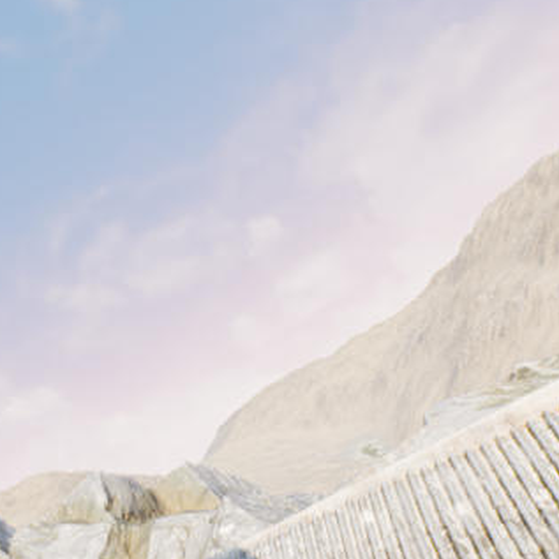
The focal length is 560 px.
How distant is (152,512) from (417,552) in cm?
2994

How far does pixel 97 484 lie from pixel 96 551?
4.18 metres

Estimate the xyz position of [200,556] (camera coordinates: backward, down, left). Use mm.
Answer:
(-24782, 12835, 3765)

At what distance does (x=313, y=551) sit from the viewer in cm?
747

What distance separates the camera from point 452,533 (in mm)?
6531

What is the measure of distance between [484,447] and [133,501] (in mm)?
29575

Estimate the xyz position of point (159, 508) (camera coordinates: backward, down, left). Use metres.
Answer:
(-33.65, 14.54, 7.69)

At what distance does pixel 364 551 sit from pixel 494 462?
1.87 meters

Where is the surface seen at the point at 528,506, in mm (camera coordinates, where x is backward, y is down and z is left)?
(-6312, 2412, -2493)

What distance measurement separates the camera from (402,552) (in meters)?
6.74

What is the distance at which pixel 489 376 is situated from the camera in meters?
86.3

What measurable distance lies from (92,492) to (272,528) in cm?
2647

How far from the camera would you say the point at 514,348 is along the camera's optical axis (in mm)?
85852

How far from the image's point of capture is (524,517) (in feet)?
20.4

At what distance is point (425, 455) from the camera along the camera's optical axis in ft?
23.9

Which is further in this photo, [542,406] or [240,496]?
[240,496]

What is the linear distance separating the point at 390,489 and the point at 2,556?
31735 millimetres

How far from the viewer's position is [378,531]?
7113 millimetres

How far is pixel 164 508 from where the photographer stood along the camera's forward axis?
3407 centimetres
